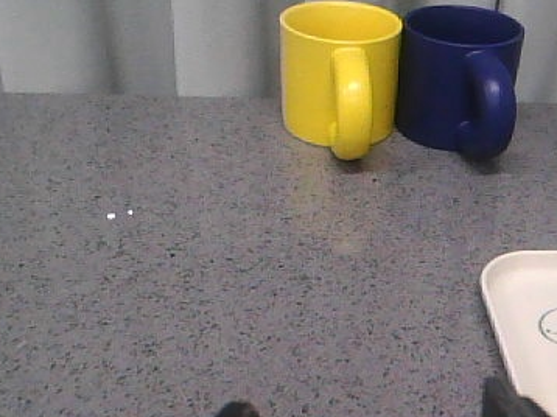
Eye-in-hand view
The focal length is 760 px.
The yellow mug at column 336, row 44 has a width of 8 centimetres.
